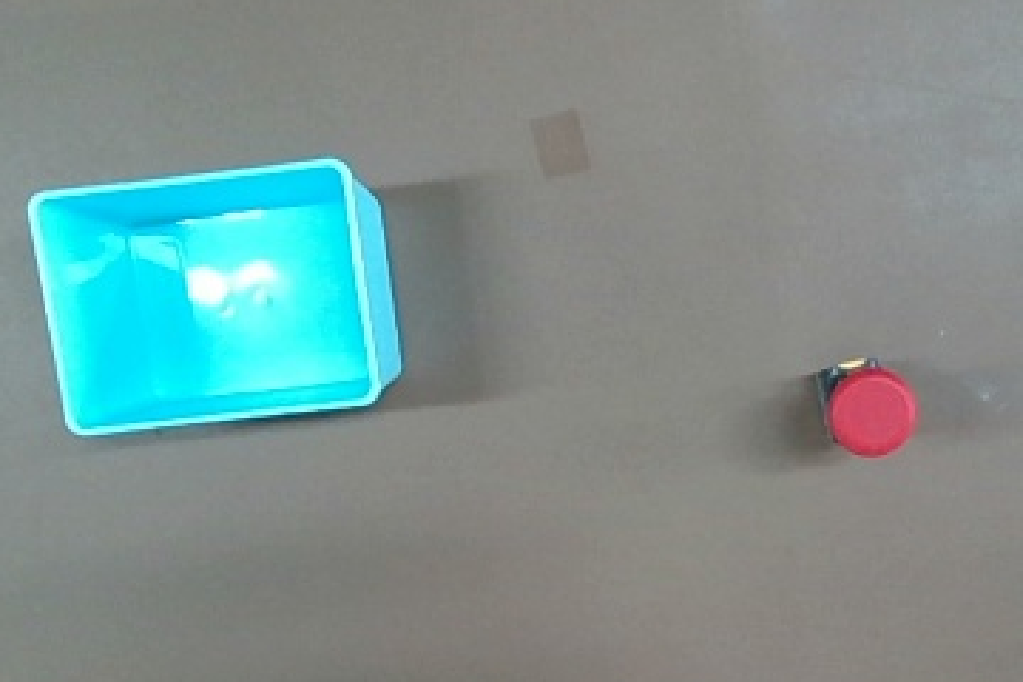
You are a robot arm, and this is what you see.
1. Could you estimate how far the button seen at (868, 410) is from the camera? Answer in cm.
48.2 cm
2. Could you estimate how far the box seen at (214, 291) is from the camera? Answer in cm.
55.4 cm
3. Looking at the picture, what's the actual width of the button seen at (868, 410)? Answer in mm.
43 mm
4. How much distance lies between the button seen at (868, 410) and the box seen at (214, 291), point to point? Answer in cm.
33.0 cm
